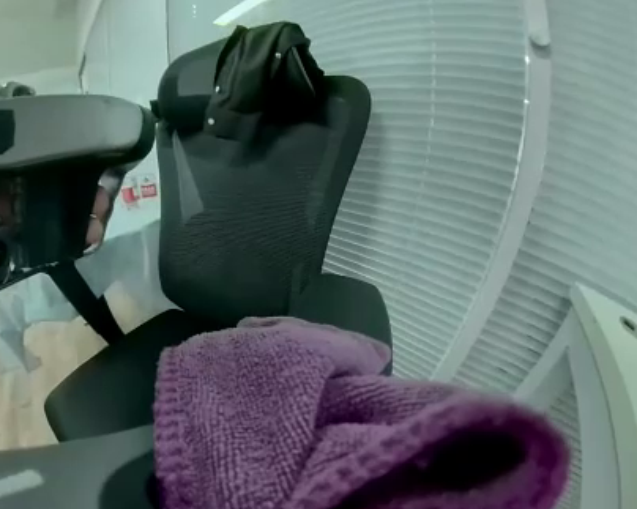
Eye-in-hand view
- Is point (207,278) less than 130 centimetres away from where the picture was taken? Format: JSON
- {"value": true}
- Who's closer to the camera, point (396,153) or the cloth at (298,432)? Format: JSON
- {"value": "cloth at (298,432)"}
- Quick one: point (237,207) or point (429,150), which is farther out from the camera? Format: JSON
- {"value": "point (237,207)"}
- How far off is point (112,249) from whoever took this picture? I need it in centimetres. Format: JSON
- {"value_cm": 48.2}
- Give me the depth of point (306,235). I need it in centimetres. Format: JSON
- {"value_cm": 46.8}
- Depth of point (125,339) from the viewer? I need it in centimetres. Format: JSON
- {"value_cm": 46.6}
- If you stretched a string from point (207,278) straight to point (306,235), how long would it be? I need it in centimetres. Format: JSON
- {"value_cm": 27.6}
